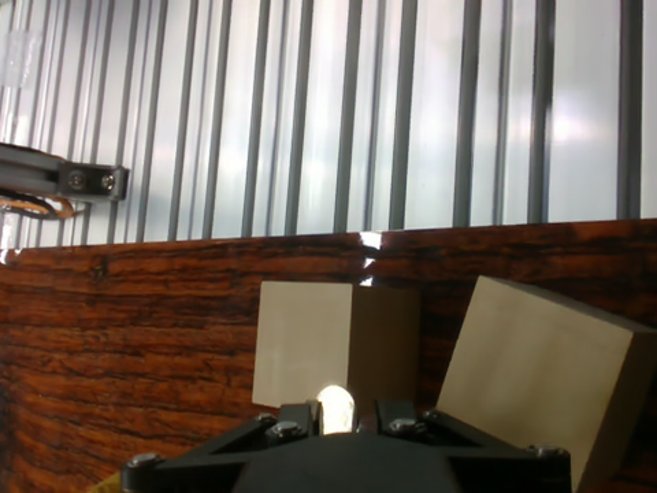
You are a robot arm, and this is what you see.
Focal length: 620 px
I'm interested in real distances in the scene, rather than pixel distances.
Input: Pixel column 557, row 436 is how far from pixel column 378, row 249? Roughly is fine.
Output: 0.15 m
Input: Estimate how far from the lens pixel column 378, row 249 is. Roughly is fine.
Output: 0.34 m
Input: I'm wondering how far pixel column 316, row 178 is from pixel column 434, row 347. Roughly is fine.
Output: 0.13 m
Input: Along the viewing direction, how far away is pixel column 434, row 347? Roughly is fine.
Output: 0.31 m
Input: does the camera sit more than 1.1 m from pixel column 75, row 45
(yes/no)
Output: No
Input: What's the camera's distance to pixel column 253, row 100? Roughly is fine.
Output: 0.42 m
